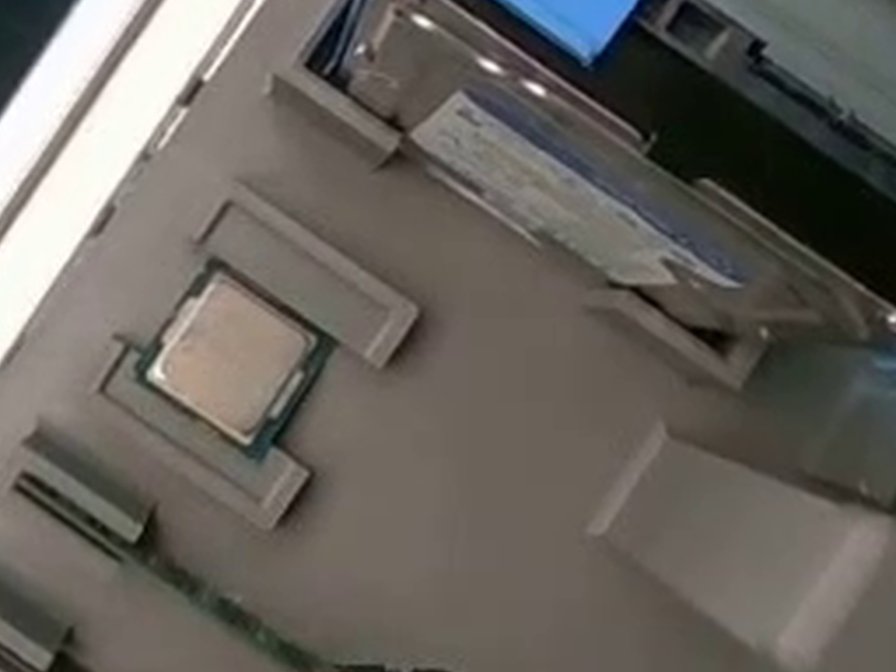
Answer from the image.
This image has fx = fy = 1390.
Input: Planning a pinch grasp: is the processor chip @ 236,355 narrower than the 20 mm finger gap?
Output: No.
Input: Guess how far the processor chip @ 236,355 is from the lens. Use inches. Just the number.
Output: 13.2
